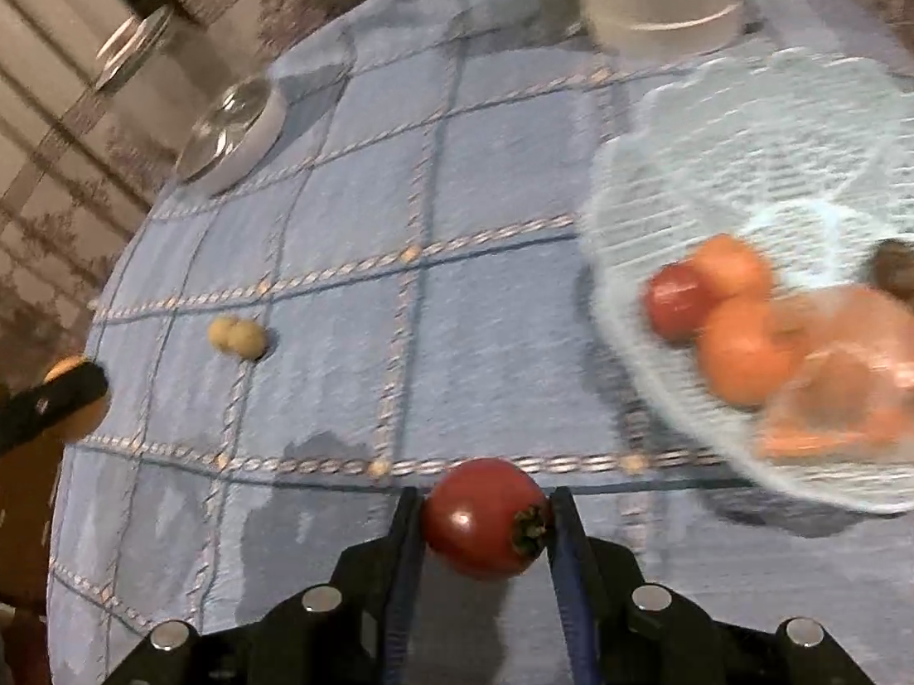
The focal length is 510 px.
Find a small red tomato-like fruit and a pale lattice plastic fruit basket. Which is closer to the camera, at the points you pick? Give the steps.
Small red tomato-like fruit: pixel (484, 528), depth ~ 10.6 cm
Pale lattice plastic fruit basket: pixel (811, 166), depth ~ 20.6 cm
Compare the depths: 10.6 < 20.6
Closer to the camera: small red tomato-like fruit
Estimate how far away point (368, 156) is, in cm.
35.6
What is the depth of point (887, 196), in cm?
18.5
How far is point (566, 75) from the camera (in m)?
0.31
